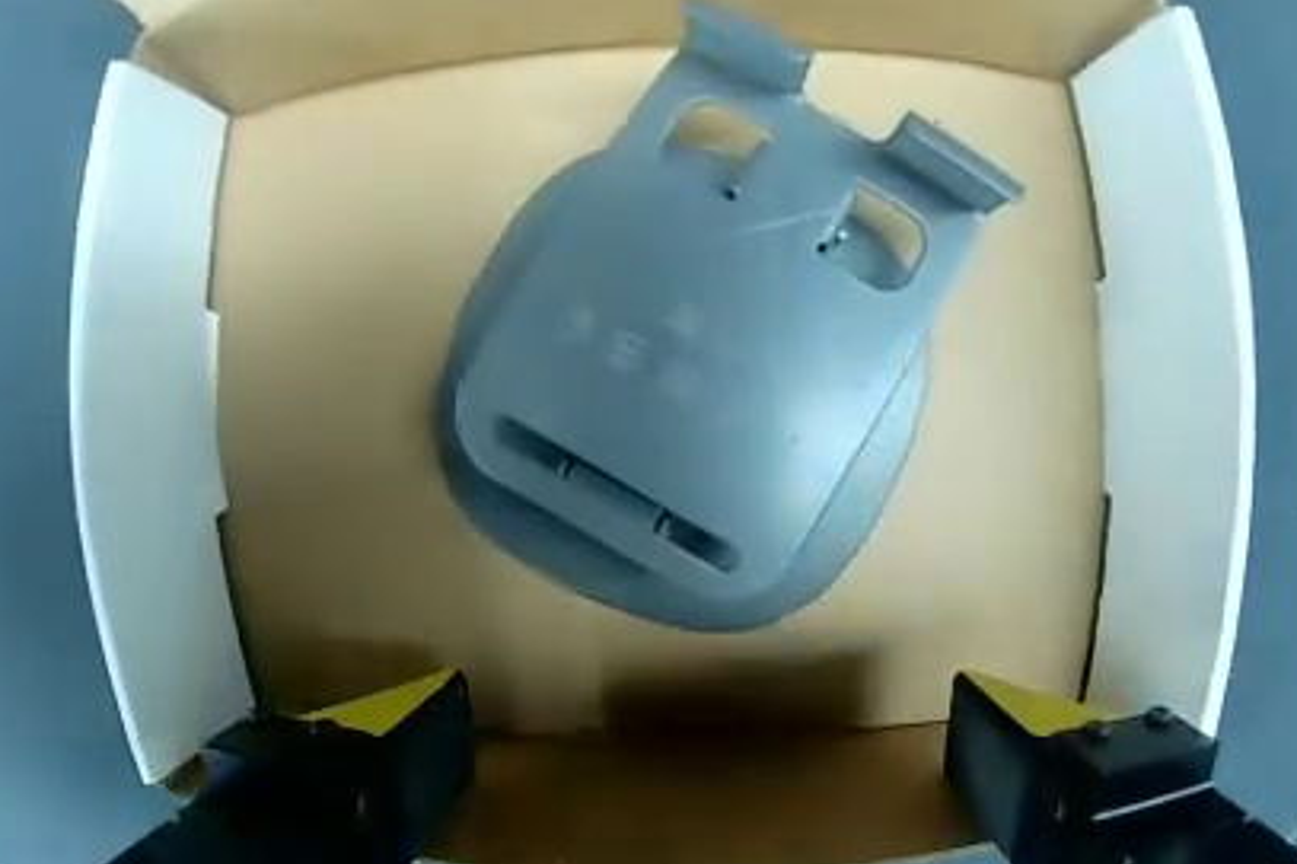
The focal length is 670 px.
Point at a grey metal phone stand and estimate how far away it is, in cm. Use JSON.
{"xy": [680, 387], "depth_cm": 10.3}
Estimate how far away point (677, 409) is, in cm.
10.3
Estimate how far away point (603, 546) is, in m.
0.117
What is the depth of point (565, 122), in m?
0.117
